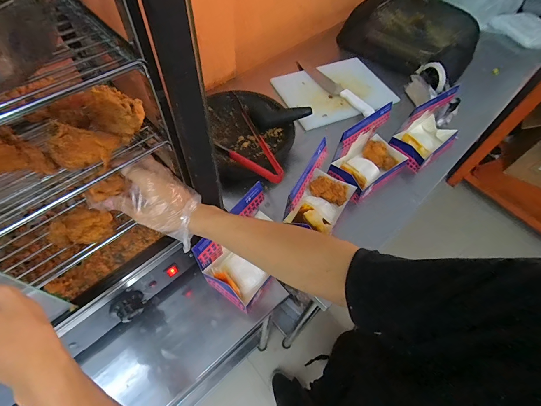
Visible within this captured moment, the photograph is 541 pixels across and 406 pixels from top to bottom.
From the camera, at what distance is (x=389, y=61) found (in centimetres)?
109.3

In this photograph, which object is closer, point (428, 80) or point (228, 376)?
point (428, 80)

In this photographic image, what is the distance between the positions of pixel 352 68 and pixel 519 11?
763 millimetres

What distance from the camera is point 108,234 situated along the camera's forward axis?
0.419 m

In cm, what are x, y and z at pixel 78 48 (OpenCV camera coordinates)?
(-20.4, -16.5, 31.0)

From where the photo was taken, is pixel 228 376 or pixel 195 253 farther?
pixel 228 376

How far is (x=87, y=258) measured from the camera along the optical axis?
1.572 feet

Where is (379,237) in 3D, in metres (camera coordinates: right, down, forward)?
(0.379, 0.119, 1.009)

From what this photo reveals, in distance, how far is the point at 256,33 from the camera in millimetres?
1097

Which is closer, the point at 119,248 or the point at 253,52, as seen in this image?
the point at 119,248

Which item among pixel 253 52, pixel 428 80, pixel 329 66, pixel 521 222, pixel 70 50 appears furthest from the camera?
pixel 521 222

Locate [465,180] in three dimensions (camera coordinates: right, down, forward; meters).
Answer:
(1.182, -0.136, 1.769)

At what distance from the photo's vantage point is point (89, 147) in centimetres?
34.2

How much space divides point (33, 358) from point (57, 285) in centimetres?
24.4

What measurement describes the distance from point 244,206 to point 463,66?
1015 millimetres

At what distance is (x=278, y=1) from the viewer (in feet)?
3.369

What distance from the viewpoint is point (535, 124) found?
149.2 cm

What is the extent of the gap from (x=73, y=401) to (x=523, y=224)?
189.8 cm

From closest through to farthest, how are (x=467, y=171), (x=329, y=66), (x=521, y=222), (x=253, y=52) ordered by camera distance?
(x=329, y=66) < (x=253, y=52) < (x=521, y=222) < (x=467, y=171)

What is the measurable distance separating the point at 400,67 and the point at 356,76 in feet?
0.692

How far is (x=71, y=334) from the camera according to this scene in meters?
0.471

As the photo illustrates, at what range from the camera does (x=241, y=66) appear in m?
1.157

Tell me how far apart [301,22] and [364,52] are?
27.7 cm
